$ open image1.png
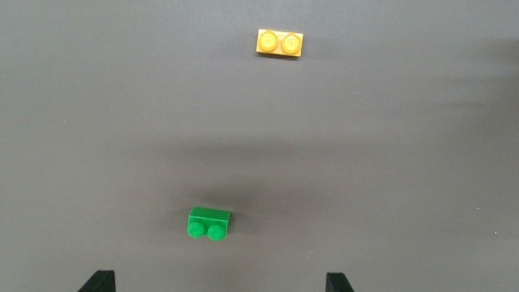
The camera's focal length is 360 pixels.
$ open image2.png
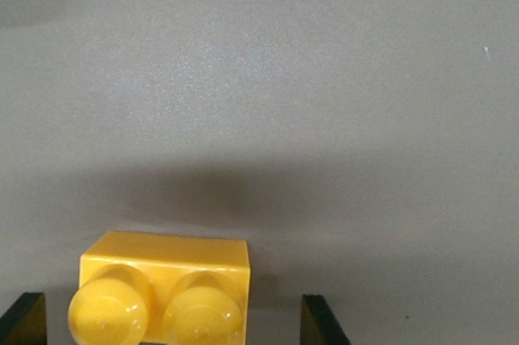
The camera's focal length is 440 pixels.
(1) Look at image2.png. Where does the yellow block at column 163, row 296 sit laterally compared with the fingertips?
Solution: Left by 0.5 cm.
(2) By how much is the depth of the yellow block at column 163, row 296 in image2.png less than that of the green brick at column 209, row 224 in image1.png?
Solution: 39.1 cm.
